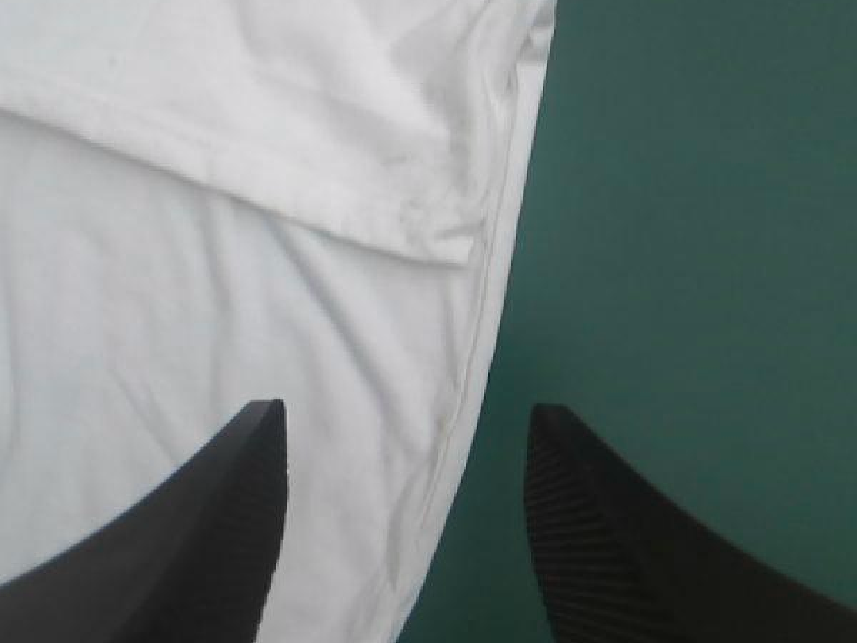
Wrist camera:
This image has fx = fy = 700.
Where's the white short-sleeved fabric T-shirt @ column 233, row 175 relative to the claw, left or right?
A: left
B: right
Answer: A: left
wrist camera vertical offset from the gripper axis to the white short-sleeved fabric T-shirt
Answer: 0.4 cm up
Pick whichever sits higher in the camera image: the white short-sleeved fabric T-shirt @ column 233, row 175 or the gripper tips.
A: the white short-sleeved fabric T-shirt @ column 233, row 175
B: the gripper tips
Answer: A: the white short-sleeved fabric T-shirt @ column 233, row 175
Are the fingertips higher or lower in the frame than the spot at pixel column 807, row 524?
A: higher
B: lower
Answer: A: higher
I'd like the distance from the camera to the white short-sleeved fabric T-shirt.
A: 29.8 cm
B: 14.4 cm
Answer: A: 29.8 cm
